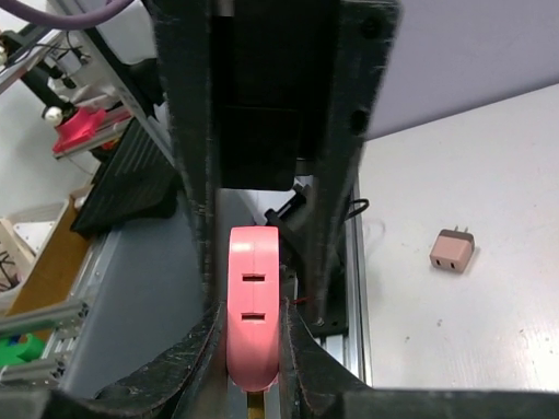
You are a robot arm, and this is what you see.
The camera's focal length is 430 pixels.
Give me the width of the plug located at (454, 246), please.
4.5 centimeters

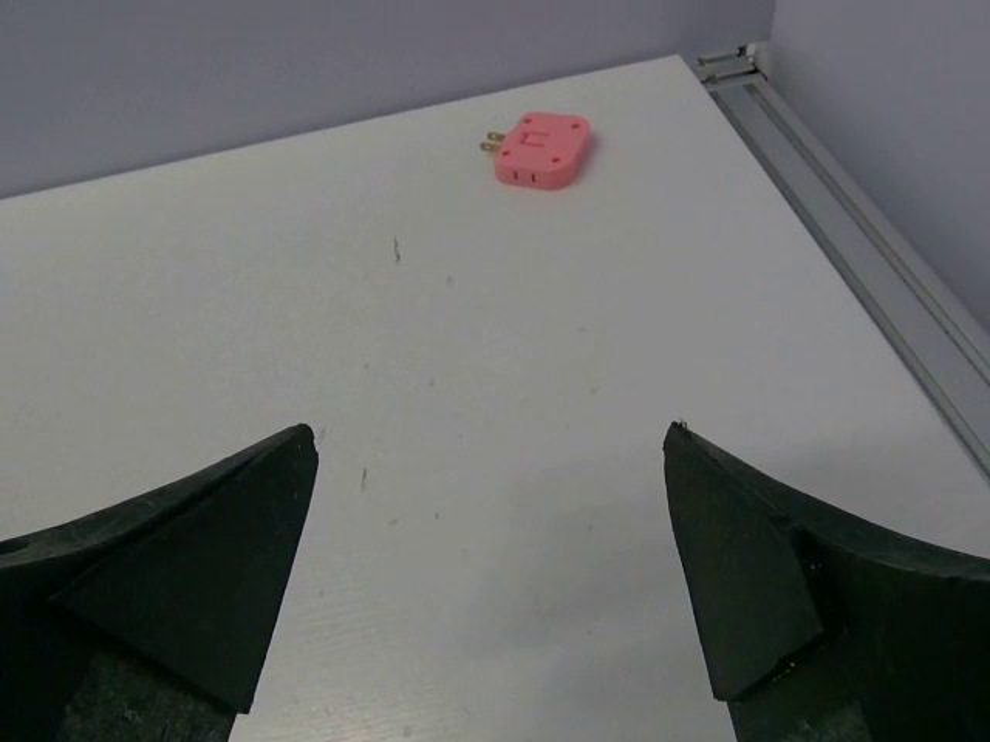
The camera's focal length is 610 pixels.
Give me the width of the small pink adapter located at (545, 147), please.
7.5 centimeters

